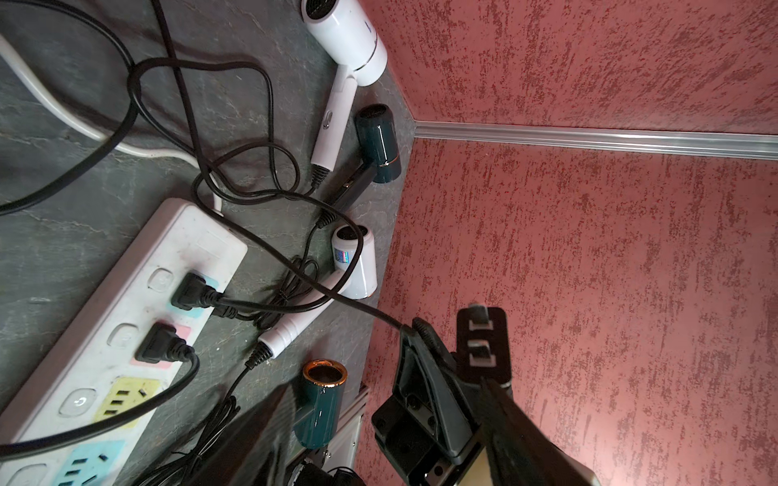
What's the horizontal offset of the power strip from the tool tip in this view? Give it in inches. Digits only. Use signs: + is right. -7.9
What's the horizontal offset of the black plug at (163, 346) from the tool tip in this view? Give it in inches. Digits only. Positive means right. -6.6
How far away along the pointing direction is the power strip from the gripper fingertips? Give it in inches. Digits only. 2.4
Tell me whether the jaws would still fall short of the black plug at (163, 346) once pushed 6 inches along their axis. (yes/no) No
